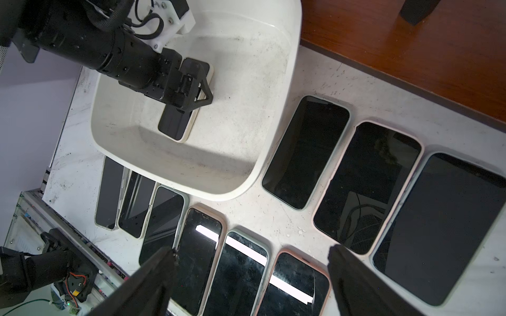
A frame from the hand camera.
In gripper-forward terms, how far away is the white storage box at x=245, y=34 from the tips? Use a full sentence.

The gripper's remaining advance to be level with the white storage box at x=245, y=34 is 12.1 inches.

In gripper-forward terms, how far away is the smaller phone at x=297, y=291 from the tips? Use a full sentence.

The gripper's remaining advance to be level with the smaller phone at x=297, y=291 is 2.9 inches.

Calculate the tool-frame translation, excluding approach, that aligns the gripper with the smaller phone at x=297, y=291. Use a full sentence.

You point straight at the smaller phone at x=297, y=291 after moving 2.5 inches to the right and 6.7 inches down.

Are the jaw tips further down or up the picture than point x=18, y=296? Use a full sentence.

In the picture, the jaw tips appear further up.

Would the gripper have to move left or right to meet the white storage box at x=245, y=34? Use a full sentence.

To grasp the white storage box at x=245, y=34, the jaws have to slide left.

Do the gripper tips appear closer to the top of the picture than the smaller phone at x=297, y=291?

Yes.

